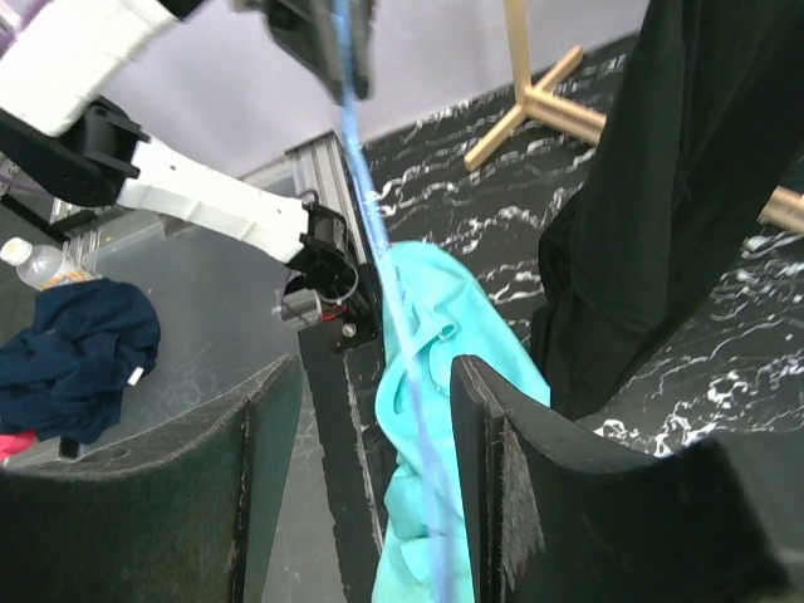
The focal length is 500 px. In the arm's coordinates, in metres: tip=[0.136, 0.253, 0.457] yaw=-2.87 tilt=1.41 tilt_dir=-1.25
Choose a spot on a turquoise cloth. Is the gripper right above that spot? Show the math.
Turquoise cloth: pixel (454, 317)
Going straight down, the gripper lands at: (515, 522)
Gap right in the image ≈ -0.038 m
Gap up in the image ≈ 0.224 m
Image right, in the arm's axes = (cos(yaw), sin(yaw)) = (cos(-2.87), sin(-2.87)) = (-0.963, -0.268)
Image up, in the arm's axes = (-sin(yaw), cos(yaw)) = (0.268, -0.963)
Move = gap right × image right + gap up × image up = -0.038 × (-0.963, -0.268) + 0.224 × (0.268, -0.963) = (0.097, -0.206) m
Target = tip + move = (0.136, 0.253) + (0.097, -0.206) = (0.233, 0.047) m
Length of the move = √(0.097² + (-0.206)²) = 0.228 m
Lined up (within 0.02 m)? 0.228 ≥ 0.02, so no
